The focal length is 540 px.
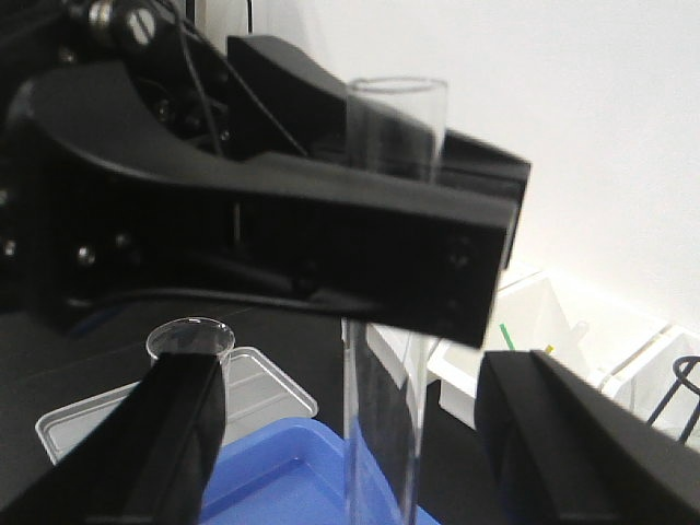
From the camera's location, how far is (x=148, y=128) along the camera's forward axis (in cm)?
9.0

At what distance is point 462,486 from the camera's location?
510mm

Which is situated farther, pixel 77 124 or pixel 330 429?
pixel 330 429

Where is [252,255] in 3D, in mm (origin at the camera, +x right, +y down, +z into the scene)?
(-16, 2, 91)

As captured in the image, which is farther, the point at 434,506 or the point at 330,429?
the point at 330,429

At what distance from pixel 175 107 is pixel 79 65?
0.073ft

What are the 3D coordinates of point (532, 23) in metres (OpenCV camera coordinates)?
(0.231, -0.279, 0.676)

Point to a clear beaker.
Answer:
(191,340)

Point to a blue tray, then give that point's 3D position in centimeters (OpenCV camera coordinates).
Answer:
[286,481], at (-5.5, 21.1, 48.6)

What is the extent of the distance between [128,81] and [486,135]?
0.707 m

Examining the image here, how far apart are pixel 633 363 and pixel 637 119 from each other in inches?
10.74

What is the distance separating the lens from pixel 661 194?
1.988 feet

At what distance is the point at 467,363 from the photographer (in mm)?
611

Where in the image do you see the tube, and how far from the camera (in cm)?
(383, 428), 12.2 cm

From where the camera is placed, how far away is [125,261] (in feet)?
0.304

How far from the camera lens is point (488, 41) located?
722 millimetres

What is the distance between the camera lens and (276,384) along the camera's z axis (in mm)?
611

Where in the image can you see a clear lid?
[264,383]

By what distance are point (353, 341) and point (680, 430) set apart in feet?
1.746

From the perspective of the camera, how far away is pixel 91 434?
9.0cm

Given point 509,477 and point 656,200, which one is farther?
point 656,200
